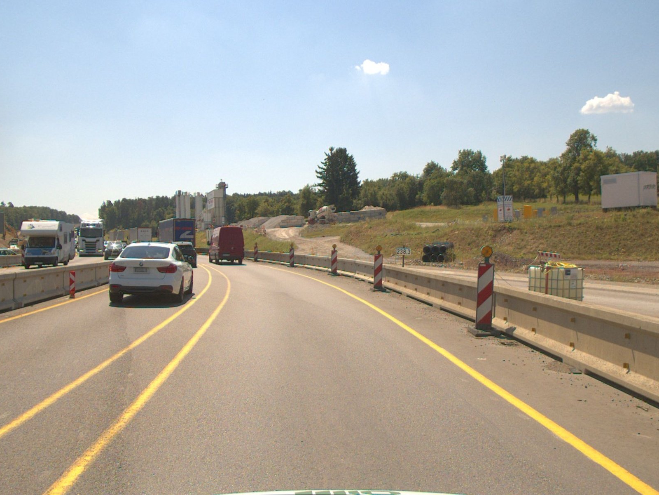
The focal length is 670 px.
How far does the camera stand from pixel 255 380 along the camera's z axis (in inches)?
289

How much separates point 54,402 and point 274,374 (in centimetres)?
245

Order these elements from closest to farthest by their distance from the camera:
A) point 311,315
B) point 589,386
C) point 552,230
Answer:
point 589,386 < point 311,315 < point 552,230

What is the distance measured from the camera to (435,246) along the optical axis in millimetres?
61806

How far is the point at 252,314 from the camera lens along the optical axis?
14.2 metres

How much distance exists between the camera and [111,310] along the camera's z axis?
14783 millimetres

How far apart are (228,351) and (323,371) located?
1.85 metres

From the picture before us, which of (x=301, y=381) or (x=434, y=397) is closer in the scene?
(x=434, y=397)

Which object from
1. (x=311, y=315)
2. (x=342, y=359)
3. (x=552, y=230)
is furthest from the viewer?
(x=552, y=230)

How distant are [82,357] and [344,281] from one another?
19067 mm

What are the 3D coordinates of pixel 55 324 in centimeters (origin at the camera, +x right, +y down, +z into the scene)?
(-501, 134, 1205)

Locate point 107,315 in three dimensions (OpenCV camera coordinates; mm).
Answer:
(-4603, 1337, 13682)

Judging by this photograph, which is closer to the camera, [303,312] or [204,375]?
[204,375]

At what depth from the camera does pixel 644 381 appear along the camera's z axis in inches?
274

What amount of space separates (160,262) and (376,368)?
8.71 m

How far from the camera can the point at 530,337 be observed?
10.4 metres

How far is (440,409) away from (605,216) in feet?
187

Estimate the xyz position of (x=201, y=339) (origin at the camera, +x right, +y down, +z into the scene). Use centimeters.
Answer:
(-201, 138, 1038)

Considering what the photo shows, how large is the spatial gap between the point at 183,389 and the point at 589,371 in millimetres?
4879

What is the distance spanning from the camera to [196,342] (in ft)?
33.3

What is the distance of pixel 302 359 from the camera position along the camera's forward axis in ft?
28.8

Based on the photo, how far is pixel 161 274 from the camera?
15606mm

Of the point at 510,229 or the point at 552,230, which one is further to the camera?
the point at 510,229
